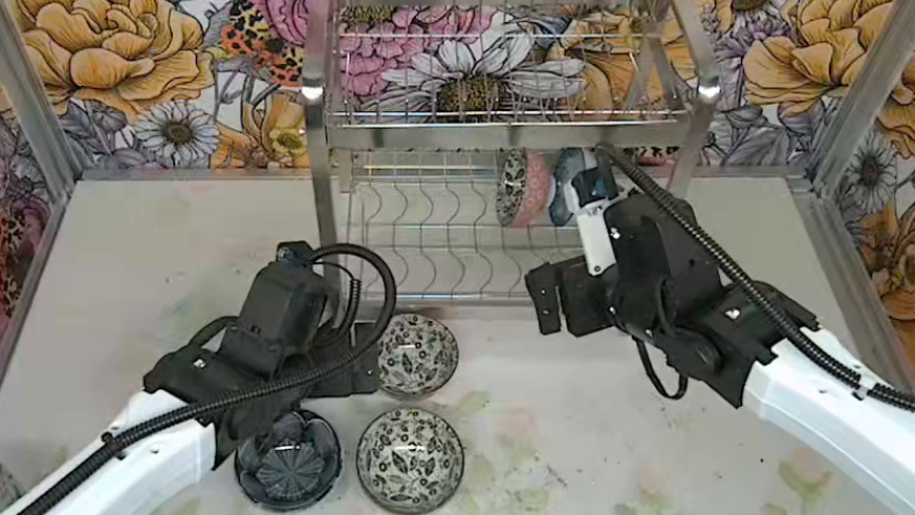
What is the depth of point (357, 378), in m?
0.757
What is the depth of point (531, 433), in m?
0.963
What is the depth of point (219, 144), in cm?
123.1
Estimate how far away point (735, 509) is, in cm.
90.4
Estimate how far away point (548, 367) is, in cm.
100.5
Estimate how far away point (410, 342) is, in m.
1.008
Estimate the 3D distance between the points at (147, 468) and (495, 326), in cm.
61.2
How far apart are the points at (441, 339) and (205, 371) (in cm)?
44.9
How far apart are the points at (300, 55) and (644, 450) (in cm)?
68.2
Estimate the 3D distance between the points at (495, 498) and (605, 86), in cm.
60.5
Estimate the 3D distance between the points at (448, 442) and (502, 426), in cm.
10.4
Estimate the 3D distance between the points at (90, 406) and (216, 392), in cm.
48.6
